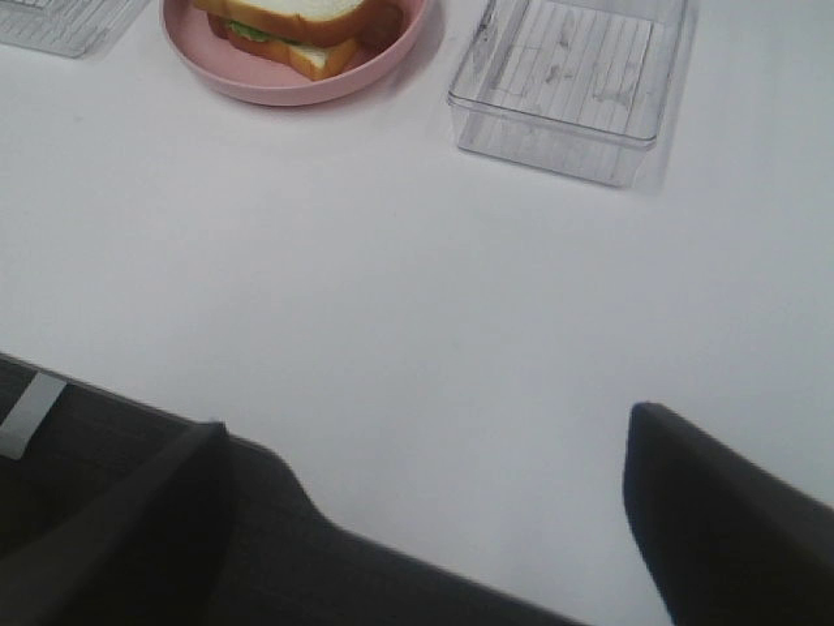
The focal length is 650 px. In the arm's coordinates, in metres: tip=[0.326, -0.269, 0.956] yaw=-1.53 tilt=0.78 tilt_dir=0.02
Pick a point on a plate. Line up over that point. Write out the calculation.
Plate: pixel (232, 72)
Going straight down, the gripper lands at: (395, 532)
Offset right in the image: about -0.124 m
Offset up in the image: about 0.325 m
Image right, in the arm's axes = (cos(yaw), sin(yaw)) = (cos(-1.53), sin(-1.53)) = (0.041, -0.999)
Image up, in the arm's axes = (-sin(yaw), cos(yaw)) = (0.999, 0.041)
Move = offset right * image right + offset up * image up = -0.124 * (0.041, -0.999) + 0.325 * (0.999, 0.041) = (0.320, 0.137) m
Goal = tip + move = (0.326, -0.269) + (0.320, 0.137) = (0.646, -0.132) m
Distance to move = sqrt(0.320^2 + 0.137^2) = 0.348 m
Lined up before the move (within 0.02 m)? 0.348 >= 0.02, so no
